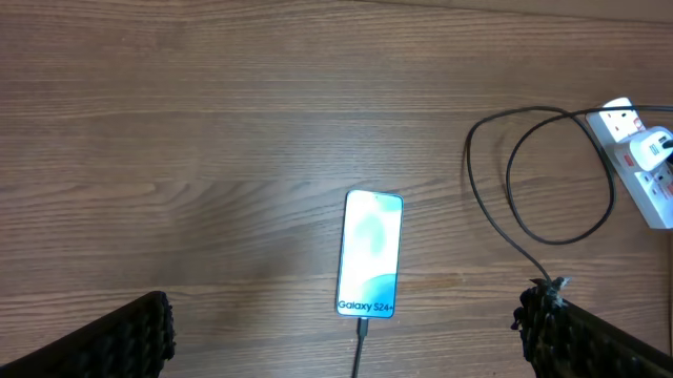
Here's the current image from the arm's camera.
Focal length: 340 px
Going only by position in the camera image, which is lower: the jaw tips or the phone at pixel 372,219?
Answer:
the jaw tips
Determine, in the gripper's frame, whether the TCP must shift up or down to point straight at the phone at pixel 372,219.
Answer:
down
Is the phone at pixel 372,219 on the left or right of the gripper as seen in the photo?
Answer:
right
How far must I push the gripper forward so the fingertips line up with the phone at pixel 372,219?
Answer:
approximately 0.311 metres
